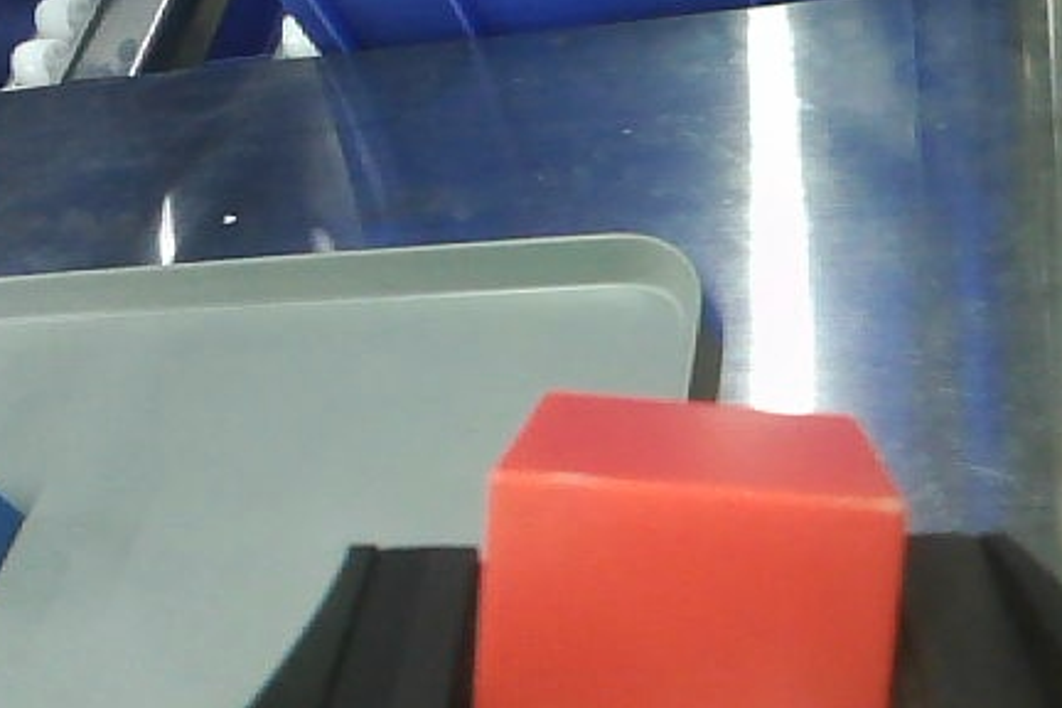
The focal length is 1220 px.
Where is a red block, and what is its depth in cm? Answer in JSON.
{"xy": [689, 581], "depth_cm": 9.7}
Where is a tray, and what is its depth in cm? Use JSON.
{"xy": [197, 431], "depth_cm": 41.8}
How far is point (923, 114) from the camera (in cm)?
44.3
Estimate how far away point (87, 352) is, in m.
0.462
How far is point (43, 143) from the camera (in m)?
0.590
